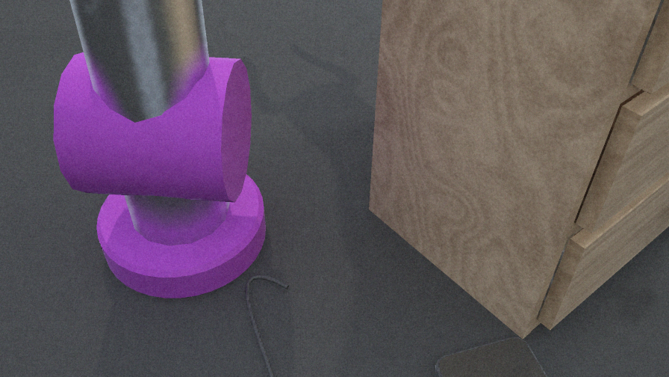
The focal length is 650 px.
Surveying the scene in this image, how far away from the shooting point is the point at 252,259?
0.550 meters

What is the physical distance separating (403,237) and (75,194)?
31.3cm

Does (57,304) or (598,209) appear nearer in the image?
(598,209)

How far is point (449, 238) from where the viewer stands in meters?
0.521

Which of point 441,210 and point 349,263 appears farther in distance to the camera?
point 349,263

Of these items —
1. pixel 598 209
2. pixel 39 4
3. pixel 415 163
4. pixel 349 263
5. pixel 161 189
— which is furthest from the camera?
pixel 39 4

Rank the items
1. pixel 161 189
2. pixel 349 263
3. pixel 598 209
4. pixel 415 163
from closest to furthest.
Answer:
pixel 598 209
pixel 161 189
pixel 415 163
pixel 349 263

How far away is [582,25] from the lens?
0.339 m

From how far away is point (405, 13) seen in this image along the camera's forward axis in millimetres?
443

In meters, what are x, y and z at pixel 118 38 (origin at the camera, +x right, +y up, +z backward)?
(-0.133, 0.092, -0.398)

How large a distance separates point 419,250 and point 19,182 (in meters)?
0.390

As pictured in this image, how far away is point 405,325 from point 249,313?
0.124 meters

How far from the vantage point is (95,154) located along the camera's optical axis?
447 millimetres

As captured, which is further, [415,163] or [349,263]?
[349,263]

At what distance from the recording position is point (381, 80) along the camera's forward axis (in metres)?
0.498

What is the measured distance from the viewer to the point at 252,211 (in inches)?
21.76

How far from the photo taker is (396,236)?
58.0 centimetres

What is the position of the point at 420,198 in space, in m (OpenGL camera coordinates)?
(0.071, -0.008, -0.529)

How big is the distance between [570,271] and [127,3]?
339 mm

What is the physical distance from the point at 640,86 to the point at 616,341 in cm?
24.2

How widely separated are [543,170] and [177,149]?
0.241 metres

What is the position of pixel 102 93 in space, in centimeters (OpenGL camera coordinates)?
(-15.6, 6.4, -43.5)

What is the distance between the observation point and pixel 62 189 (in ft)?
2.033
